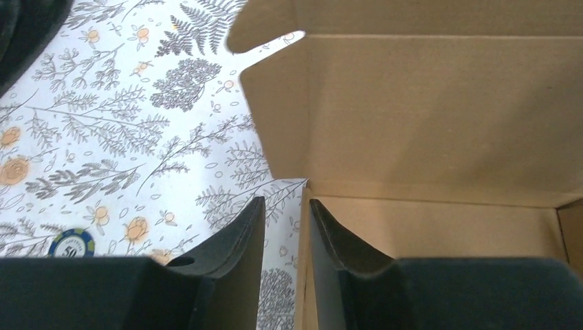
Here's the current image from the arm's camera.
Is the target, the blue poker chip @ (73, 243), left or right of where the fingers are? Left
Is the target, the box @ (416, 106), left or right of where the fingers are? Right
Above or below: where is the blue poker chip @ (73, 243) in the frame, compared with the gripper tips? Below
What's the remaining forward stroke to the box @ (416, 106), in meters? 0.025 meters
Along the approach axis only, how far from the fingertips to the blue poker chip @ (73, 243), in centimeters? 2.9 centimeters
